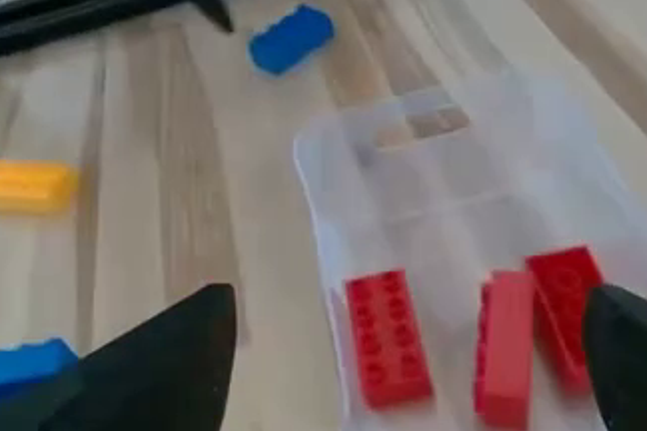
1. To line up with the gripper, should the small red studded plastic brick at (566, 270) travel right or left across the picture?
left
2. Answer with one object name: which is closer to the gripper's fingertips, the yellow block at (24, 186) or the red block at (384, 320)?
the red block
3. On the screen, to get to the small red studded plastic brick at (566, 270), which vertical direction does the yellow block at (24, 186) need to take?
down
